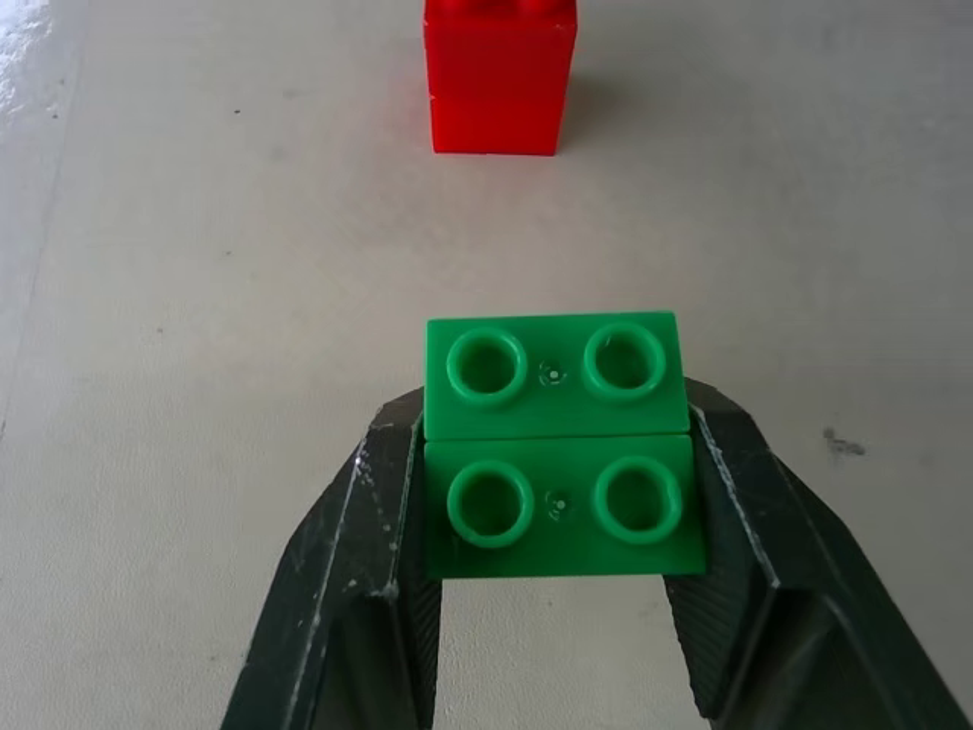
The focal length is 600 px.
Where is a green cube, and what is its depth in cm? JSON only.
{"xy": [558, 376], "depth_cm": 7.8}
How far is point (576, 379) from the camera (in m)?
0.078
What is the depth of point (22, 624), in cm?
11.4
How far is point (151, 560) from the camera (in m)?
0.119
